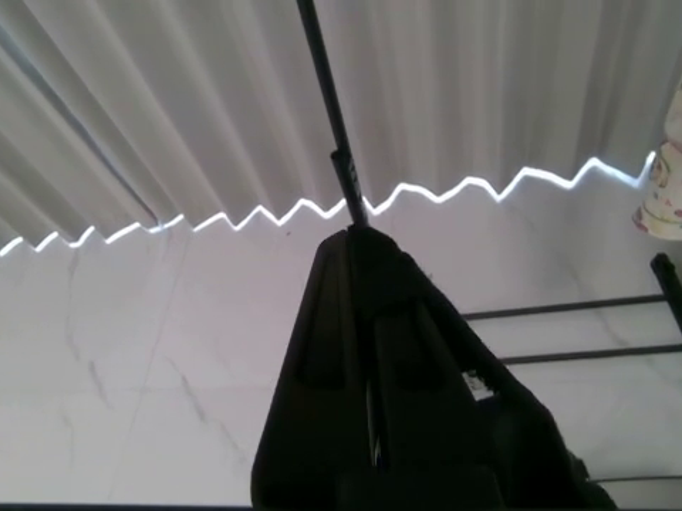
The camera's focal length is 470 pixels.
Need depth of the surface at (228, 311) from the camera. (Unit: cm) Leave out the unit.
148.1
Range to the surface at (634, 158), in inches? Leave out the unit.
56.5
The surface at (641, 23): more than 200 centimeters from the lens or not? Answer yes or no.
No.
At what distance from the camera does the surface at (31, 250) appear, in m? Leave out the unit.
1.805
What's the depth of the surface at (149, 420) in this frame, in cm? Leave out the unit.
130.7
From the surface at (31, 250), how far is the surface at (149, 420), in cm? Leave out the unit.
101.0
